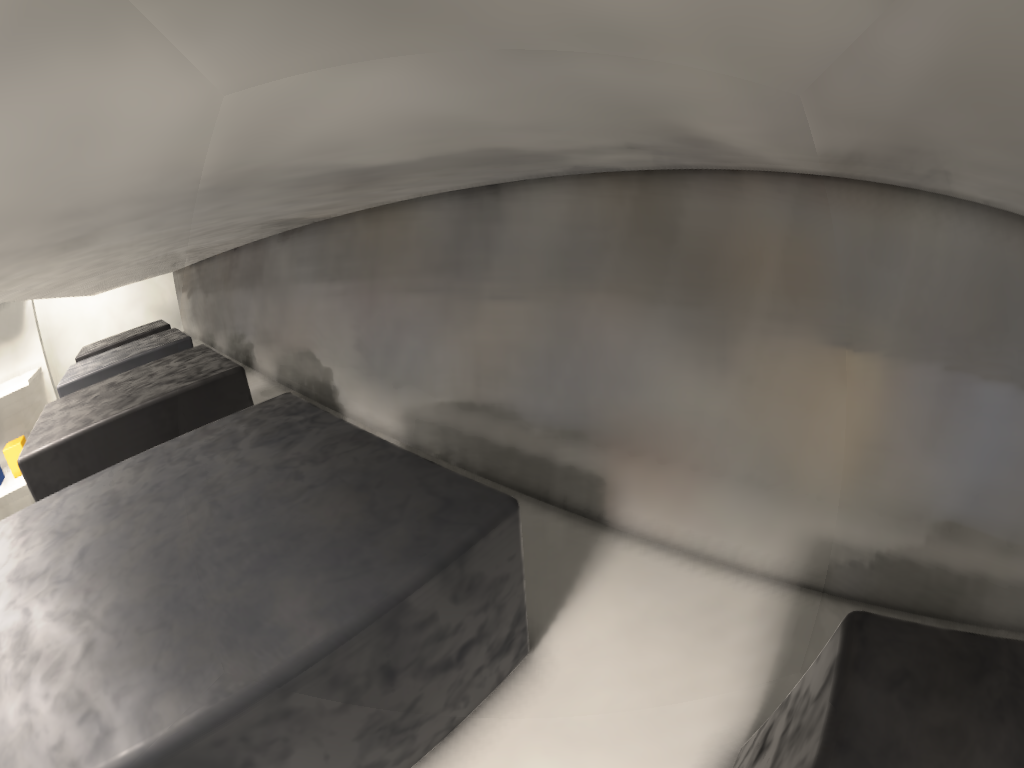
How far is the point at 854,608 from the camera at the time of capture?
38.5 centimetres

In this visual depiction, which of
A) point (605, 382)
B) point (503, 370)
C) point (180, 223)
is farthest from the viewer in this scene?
point (503, 370)

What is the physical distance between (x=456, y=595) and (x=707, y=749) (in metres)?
0.310

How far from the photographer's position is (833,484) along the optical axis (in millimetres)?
393

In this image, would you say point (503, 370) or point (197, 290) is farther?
point (197, 290)

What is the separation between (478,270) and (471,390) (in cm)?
20.9

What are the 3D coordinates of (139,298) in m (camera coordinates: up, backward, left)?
(0.796, -2.839, 3.466)

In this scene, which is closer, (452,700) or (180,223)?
(452,700)

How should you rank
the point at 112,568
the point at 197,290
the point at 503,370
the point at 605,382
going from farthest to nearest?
the point at 197,290
the point at 503,370
the point at 605,382
the point at 112,568

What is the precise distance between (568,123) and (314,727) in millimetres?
413

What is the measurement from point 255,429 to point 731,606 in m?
0.657

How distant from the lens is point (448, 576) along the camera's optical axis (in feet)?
0.919

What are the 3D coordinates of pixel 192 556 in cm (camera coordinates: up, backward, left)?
(-14.0, -25.8, 26.0)

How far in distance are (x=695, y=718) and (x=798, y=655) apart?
0.513ft

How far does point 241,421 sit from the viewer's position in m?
0.503

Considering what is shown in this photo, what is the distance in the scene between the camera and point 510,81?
0.141 meters

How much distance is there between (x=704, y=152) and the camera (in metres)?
0.289

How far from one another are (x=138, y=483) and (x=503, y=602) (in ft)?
1.422

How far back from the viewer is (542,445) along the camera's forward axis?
2.185 feet

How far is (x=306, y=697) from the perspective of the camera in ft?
0.622

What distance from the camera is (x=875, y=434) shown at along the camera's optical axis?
0.347 metres

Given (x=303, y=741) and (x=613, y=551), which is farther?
(x=613, y=551)

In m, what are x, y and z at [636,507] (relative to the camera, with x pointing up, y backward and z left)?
(-0.181, -0.589, -0.183)
